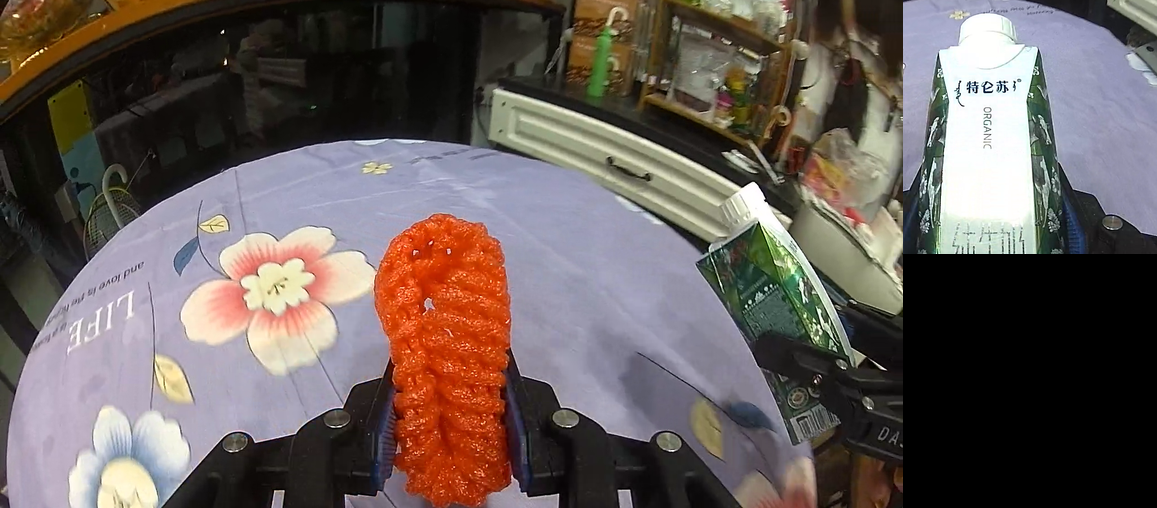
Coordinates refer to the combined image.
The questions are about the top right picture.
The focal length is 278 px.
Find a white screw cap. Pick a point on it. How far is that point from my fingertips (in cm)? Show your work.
Where the fingertips would meet: pixel (992, 175), depth ~ 12.9 cm
White screw cap: pixel (987, 27), depth ~ 12.2 cm
Ahead = object depth - fingertip depth = 12.2 - 12.9 = -0.7 cm
Right of the fingertips ~ -0.3 cm
Down from the fingertips ~ -6.9 cm
Distance = sqrt(ahead**2 + right**2 + down**2) = sqrt((-0.7)**2 + (-0.3)**2 + (-6.9)**2) = 6.9 cm
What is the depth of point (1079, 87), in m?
0.305
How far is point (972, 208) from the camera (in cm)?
8.1
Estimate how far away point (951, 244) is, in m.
0.075
